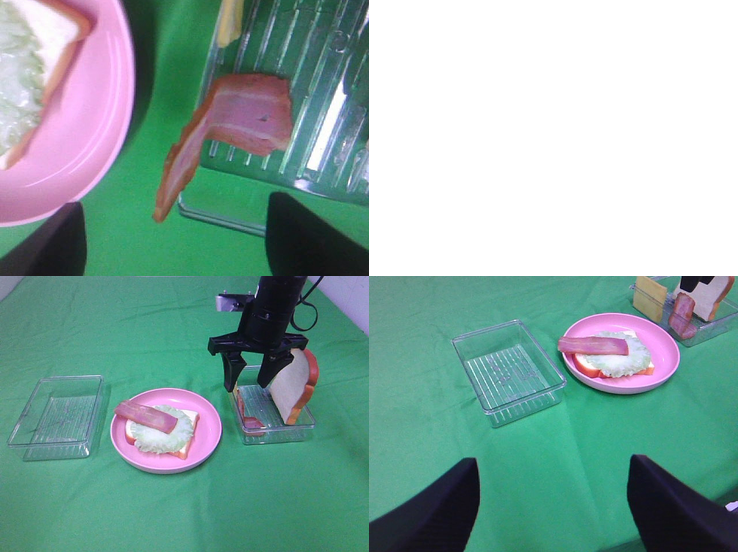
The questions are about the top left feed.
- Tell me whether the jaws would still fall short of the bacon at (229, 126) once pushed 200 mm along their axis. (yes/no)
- no
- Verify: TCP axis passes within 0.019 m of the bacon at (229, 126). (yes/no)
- no
